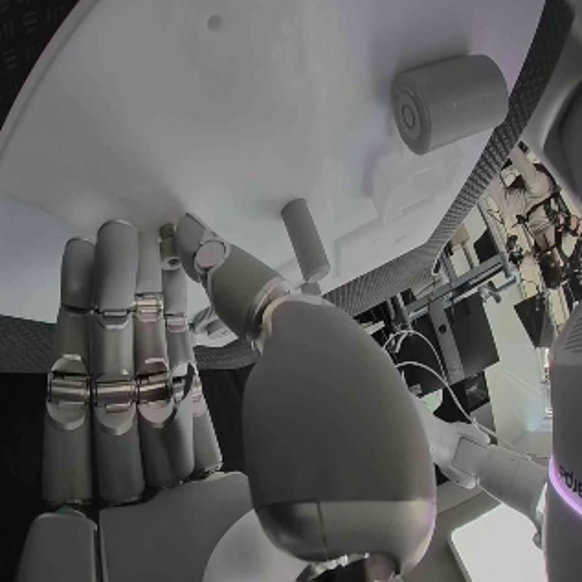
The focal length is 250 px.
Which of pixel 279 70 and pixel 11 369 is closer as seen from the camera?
pixel 279 70

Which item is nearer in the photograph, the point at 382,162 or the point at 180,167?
the point at 180,167

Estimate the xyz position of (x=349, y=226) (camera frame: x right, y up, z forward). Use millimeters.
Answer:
(55, 47, 227)

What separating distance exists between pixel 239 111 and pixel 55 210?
0.265ft

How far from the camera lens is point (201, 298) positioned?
0.22 metres

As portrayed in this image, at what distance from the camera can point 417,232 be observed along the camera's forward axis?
0.29 meters

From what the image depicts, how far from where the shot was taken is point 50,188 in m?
0.06

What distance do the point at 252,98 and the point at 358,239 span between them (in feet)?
0.59

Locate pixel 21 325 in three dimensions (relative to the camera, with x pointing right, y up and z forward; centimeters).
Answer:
(-21.7, -1.5, 11.7)

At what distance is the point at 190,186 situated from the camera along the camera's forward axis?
98mm

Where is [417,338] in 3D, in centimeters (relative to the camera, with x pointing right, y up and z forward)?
(69.2, -18.3, 126.5)

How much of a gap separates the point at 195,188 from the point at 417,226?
0.26 meters

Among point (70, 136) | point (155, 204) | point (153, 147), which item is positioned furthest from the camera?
point (155, 204)

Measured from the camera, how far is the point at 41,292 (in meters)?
0.10

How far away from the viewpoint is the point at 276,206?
13.7cm

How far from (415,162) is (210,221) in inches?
5.43

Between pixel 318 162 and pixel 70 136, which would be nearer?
pixel 70 136

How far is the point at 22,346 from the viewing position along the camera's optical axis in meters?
0.13

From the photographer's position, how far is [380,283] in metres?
0.52

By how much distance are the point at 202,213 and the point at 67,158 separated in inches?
2.62

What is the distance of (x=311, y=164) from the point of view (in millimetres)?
125

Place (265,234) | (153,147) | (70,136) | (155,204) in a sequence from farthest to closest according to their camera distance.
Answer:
1. (265,234)
2. (155,204)
3. (153,147)
4. (70,136)

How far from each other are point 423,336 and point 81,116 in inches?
55.24
